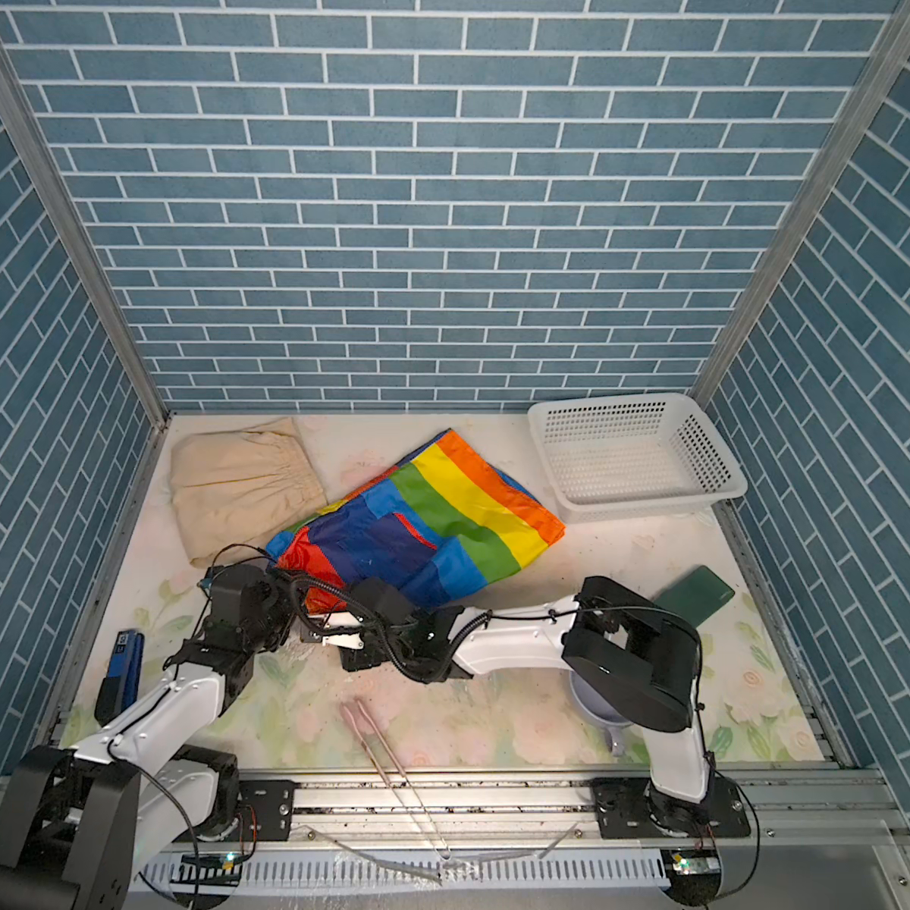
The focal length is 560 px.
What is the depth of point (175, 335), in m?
1.129
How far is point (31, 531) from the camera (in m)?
0.846
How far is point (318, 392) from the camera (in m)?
1.240
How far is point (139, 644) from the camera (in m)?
0.897
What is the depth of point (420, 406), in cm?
127.6
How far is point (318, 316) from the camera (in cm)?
108.2
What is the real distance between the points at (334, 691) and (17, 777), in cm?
48.5
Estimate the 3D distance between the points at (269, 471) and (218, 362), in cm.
27.8
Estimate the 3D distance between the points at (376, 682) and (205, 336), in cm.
74.3
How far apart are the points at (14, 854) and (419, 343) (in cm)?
95.6
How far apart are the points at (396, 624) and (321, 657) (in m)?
0.262
